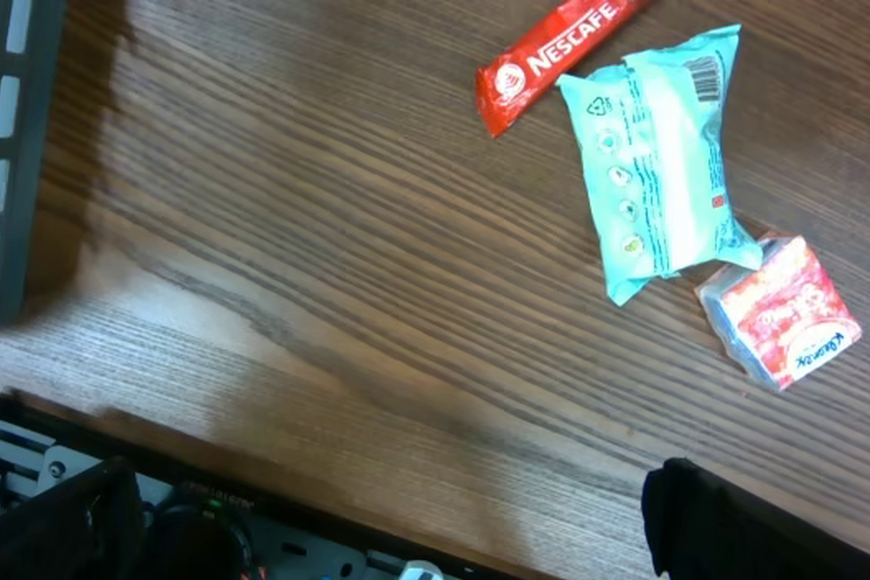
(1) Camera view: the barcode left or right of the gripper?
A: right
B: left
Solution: A
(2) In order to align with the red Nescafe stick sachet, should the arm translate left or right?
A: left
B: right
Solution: B
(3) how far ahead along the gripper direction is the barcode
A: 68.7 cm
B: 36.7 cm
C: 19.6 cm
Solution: C
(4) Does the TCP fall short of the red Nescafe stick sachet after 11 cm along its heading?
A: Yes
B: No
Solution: A
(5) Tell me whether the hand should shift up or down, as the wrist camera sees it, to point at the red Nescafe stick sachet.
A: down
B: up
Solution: B
